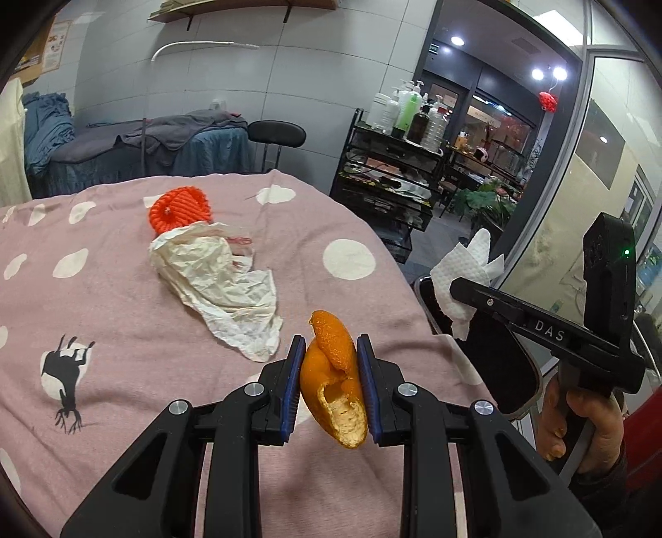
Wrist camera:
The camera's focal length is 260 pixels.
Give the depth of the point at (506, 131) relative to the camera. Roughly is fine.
316 cm

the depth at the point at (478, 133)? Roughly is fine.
333 cm

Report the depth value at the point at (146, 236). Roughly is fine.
26 cm

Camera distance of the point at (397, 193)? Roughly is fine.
73 cm

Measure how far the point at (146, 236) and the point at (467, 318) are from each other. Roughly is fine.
37 cm

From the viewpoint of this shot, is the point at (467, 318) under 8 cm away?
No

